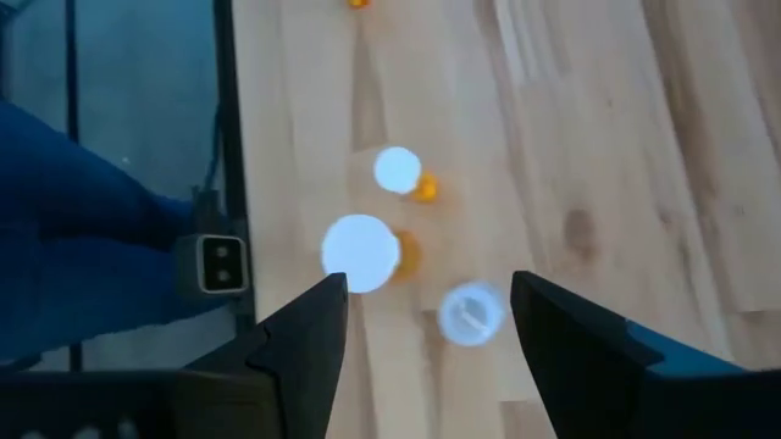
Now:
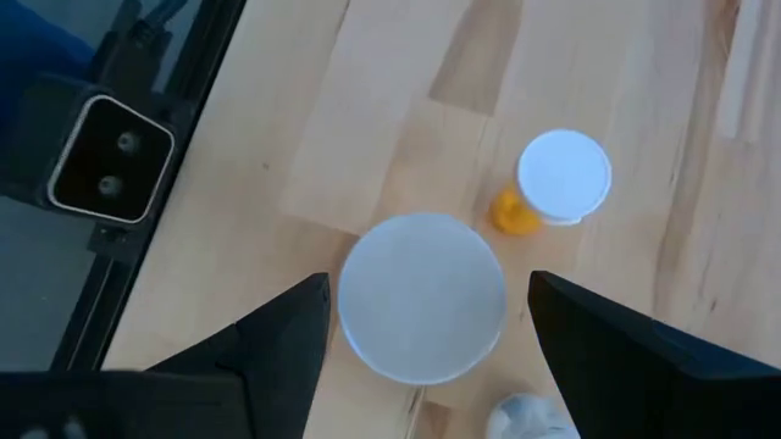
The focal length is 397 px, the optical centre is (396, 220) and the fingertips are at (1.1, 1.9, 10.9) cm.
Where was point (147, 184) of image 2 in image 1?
[238, 268]
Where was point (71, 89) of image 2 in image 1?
[191, 239]
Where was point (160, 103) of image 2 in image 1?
[227, 227]
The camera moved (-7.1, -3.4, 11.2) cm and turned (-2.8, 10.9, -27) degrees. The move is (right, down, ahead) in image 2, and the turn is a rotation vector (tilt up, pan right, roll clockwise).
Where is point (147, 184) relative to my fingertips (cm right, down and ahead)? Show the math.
Same point in image 1: (238, 268)
Lens distortion: small
Without the rotation = (238, 268) rotated by (2.8, -10.9, 27) degrees = (144, 149)
Disparity in y = 149 - 184 = -35 px
Pixels from centre = 149 - 220 = -71 px
Depth = (focal length · move down - pixels from centre · move ahead) / disparity = (397 · (-3.4) - (-71) · 11.2) / (-35) = (-1349.8 - (-795.2)) / (-35) = -554.6 / (-35) = 15.8 cm
Right of the camera = (x - centre x) · depth / focal length = (147 - 396) · 15.8 / 397 = -9.9 cm
Down from the camera = (y - centre y) · depth / focal length = (184 - 220) · 15.8 / 397 = -1.4 cm
Offset = (right, down, depth) - fingertips = (-9.9, -1.4, 15.8) - (1.1, 1.9, 10.9) = (-11.0, -3.3, 4.9) cm
Between the fingers? no
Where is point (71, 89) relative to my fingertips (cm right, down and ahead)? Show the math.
Same point in image 1: (191, 239)
Lens distortion: small, but the parallax is too slight for a reliable depth
Depth by eye ≈ 12.4 cm
Right of the camera ≈ -10.3 cm
Down from the camera ≈ -4.2 cm
Offset = (right, down, depth) - fingertips = (-10.3, -4.2, 12.4) - (1.1, 1.9, 10.9) = (-11.4, -6.1, 1.5) cm
Between the fingers? no
